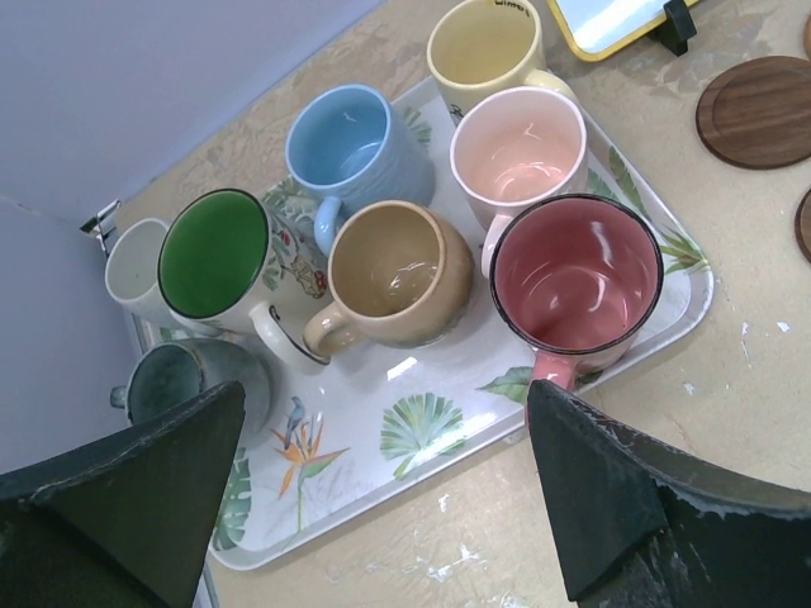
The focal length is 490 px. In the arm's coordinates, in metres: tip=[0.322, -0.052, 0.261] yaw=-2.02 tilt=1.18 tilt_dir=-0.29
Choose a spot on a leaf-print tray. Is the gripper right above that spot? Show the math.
Leaf-print tray: pixel (389, 417)
Where the gripper would land: (515, 436)
Gap right in the picture ≈ -0.101 m
Gap up in the picture ≈ 0.018 m
Picture right, in the arm's axes = (cos(yaw), sin(yaw)) = (cos(-2.02), sin(-2.02)) = (-0.434, -0.901)
Picture up, in the arm's axes = (-sin(yaw), cos(yaw)) = (0.901, -0.434)
Move = gap right · picture right + gap up · picture up = -0.101 · (-0.434, -0.901) + 0.018 · (0.901, -0.434) = (0.060, 0.083) m
Goal = tip + move = (0.322, -0.052) + (0.060, 0.083) = (0.382, 0.031) m
Length of the move = √(0.060² + 0.083²) = 0.102 m
Lined up (within 0.02 m)? 0.102 ≥ 0.02, so no
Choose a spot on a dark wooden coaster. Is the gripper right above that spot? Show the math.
Dark wooden coaster: pixel (753, 113)
Where the gripper would land: (515, 436)
Gap right in the picture ≈ 0.189 m
Gap up in the picture ≈ 0.223 m
Picture right, in the arm's axes = (cos(yaw), sin(yaw)) = (cos(-2.02), sin(-2.02)) = (-0.434, -0.901)
Picture up, in the arm's axes = (-sin(yaw), cos(yaw)) = (0.901, -0.434)
Move = gap right · picture right + gap up · picture up = 0.189 · (-0.434, -0.901) + 0.223 · (0.901, -0.434) = (0.119, -0.267) m
Goal = tip + move = (0.322, -0.052) + (0.119, -0.267) = (0.441, -0.319) m
Length of the move = √(0.119² + (-0.267)²) = 0.292 m
Lined up (within 0.02 m)? 0.292 ≥ 0.02, so no
